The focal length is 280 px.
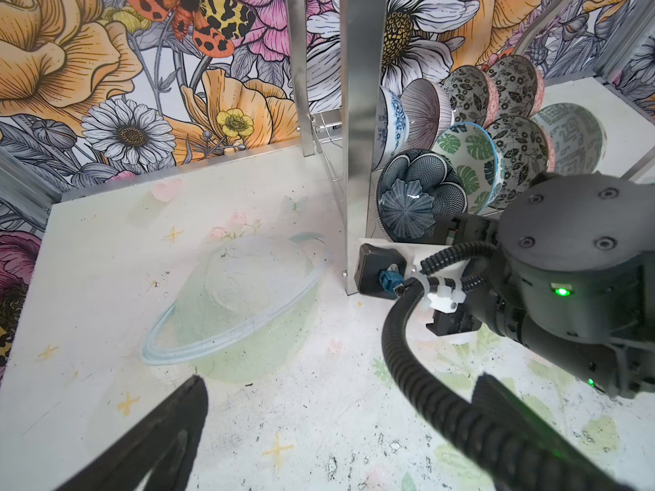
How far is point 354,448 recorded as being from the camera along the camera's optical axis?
303mm

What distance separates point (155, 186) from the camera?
501 millimetres

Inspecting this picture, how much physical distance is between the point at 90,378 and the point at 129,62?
1.299 feet

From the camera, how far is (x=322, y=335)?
0.361m

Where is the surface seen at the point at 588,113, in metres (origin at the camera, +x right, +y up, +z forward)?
(0.325, 0.153, 0.320)

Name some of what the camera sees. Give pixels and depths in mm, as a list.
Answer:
- green leaf bowl (466,161): 383 mm

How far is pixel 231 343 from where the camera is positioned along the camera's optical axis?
365 millimetres

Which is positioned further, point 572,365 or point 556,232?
point 572,365

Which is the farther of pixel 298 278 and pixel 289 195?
pixel 289 195

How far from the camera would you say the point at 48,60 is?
1.231 ft

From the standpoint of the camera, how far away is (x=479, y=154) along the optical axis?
14.33 inches

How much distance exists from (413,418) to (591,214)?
0.912 feet

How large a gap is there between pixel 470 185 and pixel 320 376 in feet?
1.035

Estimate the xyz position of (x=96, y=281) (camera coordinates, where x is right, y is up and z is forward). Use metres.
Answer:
(-0.334, -0.048, 0.421)

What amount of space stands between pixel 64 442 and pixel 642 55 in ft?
3.803

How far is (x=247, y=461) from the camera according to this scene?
1.003 ft

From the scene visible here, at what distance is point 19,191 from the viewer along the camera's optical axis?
48.1 centimetres

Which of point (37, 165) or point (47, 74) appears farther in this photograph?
point (37, 165)
